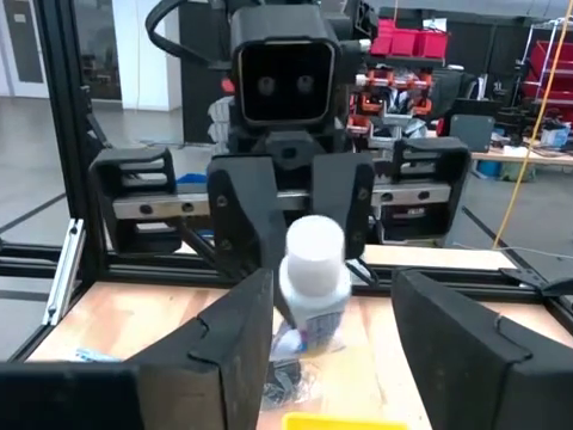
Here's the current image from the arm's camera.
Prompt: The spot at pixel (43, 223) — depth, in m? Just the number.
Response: 2.706

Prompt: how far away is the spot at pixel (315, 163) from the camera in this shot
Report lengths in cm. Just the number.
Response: 17.7

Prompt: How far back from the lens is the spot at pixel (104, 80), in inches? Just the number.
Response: 204.1

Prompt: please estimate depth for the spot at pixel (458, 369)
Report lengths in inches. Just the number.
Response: 2.8

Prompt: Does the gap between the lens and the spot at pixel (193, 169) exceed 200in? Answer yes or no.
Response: no

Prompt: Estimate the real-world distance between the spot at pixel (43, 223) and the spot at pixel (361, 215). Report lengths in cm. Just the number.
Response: 305.2

